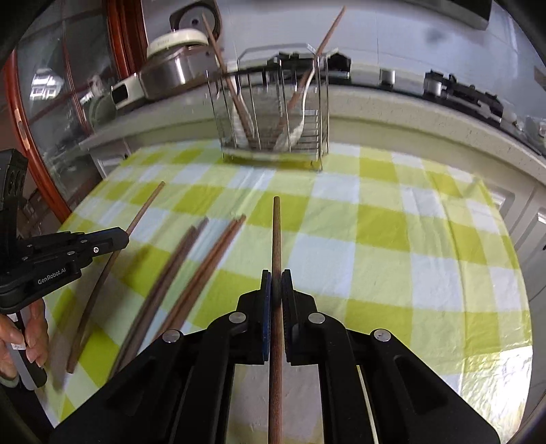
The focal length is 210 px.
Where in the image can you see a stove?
[460,92]

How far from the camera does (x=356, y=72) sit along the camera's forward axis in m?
0.496

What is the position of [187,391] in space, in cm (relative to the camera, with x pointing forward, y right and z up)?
(4.1, -2.4, -4.6)

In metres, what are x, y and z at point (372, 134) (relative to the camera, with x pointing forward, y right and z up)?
(0.294, 0.161, 0.149)

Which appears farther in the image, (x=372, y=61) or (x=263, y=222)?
(x=372, y=61)

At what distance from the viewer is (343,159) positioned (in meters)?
0.294

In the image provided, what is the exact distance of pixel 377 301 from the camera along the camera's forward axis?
146 mm

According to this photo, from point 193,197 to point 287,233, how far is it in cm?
14.6

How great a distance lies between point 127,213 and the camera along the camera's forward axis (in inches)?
10.64

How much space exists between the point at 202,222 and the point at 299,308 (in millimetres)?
173

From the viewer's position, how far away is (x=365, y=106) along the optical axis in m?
0.252

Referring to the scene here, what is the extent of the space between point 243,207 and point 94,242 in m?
0.167

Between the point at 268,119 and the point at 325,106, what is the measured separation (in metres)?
0.080

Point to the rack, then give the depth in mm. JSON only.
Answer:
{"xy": [273, 126], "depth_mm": 267}

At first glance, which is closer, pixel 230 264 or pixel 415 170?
pixel 230 264

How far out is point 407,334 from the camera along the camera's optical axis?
121 millimetres

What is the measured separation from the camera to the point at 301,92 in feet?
0.742

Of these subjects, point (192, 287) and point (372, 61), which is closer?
point (192, 287)

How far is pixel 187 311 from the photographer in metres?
0.154
